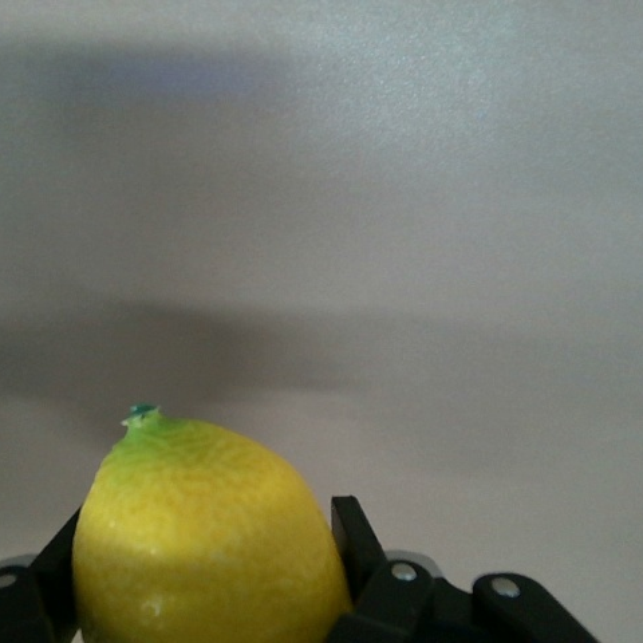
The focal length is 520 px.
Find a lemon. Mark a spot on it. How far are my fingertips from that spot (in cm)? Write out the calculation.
Where the fingertips would meet: at (222, 512), depth ≈ 16.4 cm
Lemon: at (204, 543), depth ≈ 10.3 cm
Ahead = object depth - fingertip depth = 10.3 - 16.4 = -6.1 cm
Right of the fingertips ≈ 0.0 cm
Down from the fingertips ≈ -1.6 cm
Total distance = sqrt(ahead^2 + right^2 + down^2) = sqrt((-6.1)^2 + 0.0^2 + (-1.6)^2) = 6.3 cm
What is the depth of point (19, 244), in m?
0.211
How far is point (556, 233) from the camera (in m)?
0.209
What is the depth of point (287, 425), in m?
0.246
